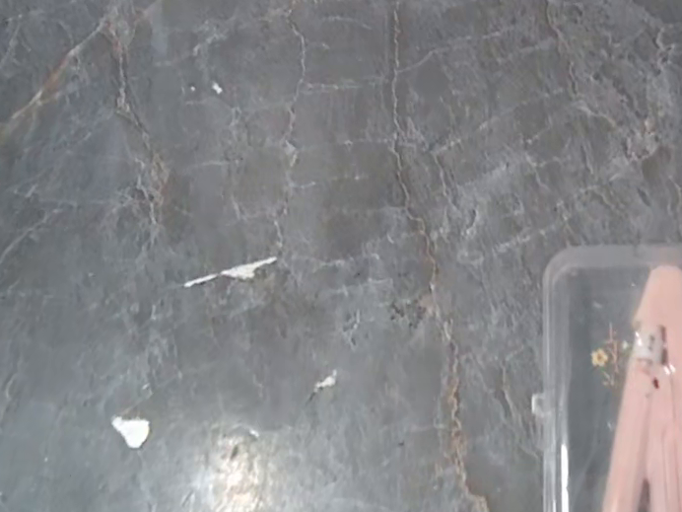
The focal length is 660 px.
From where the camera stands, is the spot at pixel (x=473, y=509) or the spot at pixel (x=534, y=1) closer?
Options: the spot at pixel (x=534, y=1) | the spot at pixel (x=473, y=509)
the spot at pixel (x=473, y=509)
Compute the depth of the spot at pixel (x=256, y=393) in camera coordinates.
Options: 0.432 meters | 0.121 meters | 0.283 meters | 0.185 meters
0.185 meters
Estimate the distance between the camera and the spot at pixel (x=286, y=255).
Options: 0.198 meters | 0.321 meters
0.198 meters
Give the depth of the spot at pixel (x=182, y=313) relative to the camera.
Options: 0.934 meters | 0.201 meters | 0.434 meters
0.201 meters
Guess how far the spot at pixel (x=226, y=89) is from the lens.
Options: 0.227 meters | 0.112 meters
0.227 meters
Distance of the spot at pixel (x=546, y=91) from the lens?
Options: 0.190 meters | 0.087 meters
0.190 meters
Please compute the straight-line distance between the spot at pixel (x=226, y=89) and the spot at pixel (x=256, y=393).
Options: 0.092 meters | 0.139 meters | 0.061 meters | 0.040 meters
0.092 meters
